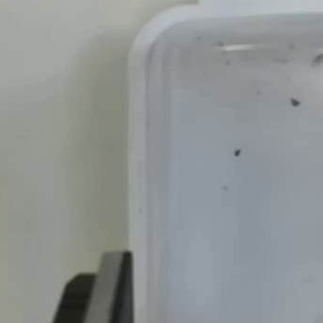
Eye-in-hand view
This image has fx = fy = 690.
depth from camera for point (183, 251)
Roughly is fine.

Approximately 23 cm.

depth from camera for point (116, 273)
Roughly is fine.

Approximately 14 cm.

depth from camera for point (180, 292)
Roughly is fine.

Approximately 23 cm.

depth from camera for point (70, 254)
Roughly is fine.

Approximately 25 cm.

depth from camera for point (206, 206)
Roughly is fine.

Approximately 23 cm.

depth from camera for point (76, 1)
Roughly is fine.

Approximately 24 cm.

